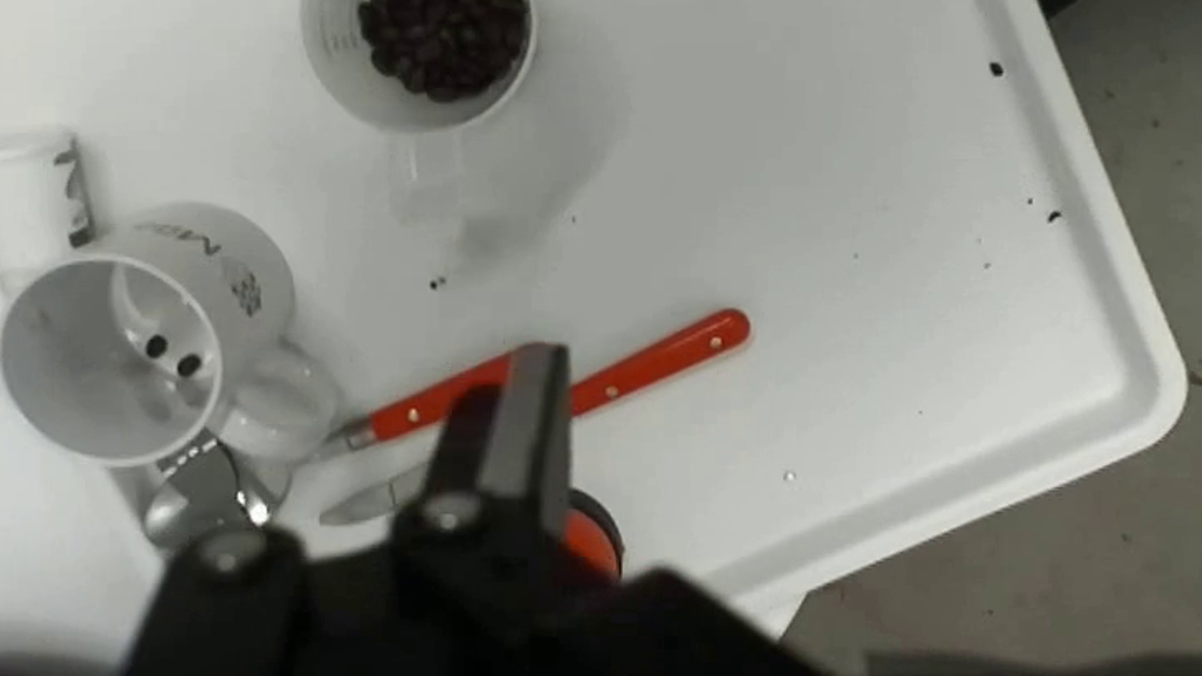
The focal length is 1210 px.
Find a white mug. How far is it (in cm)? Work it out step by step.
Position in the image: (144, 323)
Edge pixels: (23, 413), (283, 257)
Size in the image = √((283 − 23)² + (413 − 257)²) = 303 px
Actual size ≈ 11.7 cm
Depth = focal length × actual size / size in the image = 1210 × 11.7 / 303 = 46.7 cm
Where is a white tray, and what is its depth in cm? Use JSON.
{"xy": [836, 183], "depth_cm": 52.4}
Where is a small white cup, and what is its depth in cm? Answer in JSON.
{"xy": [424, 125], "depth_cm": 51.3}
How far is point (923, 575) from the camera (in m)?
1.405
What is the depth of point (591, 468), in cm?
53.9
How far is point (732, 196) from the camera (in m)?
0.524
